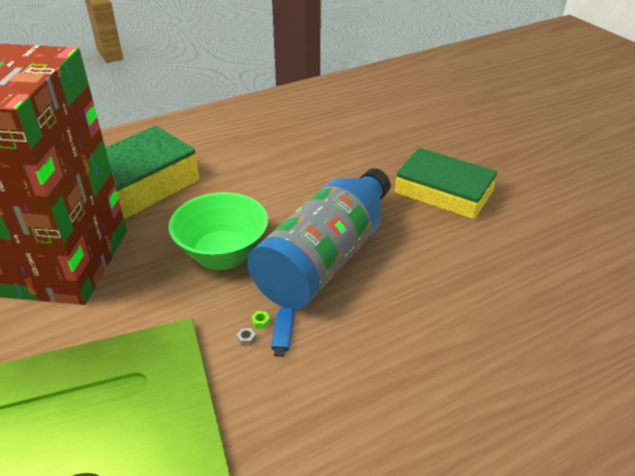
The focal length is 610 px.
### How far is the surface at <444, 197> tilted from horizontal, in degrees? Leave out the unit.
88

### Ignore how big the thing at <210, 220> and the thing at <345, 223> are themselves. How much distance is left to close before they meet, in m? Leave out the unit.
0.01

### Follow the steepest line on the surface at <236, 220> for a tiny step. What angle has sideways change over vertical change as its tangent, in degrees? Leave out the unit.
30

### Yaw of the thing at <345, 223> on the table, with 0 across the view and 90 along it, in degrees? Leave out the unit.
56

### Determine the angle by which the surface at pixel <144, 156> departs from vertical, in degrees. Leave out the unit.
90

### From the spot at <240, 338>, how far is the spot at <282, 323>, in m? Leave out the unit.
0.04

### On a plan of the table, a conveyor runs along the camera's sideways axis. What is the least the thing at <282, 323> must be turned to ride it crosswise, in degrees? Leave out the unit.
5

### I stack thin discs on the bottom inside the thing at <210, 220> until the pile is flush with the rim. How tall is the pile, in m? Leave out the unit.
0.03

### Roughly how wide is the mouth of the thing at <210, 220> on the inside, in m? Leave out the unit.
0.08

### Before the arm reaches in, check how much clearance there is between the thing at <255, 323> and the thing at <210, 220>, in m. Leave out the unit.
0.05

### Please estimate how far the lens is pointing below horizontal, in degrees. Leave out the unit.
40

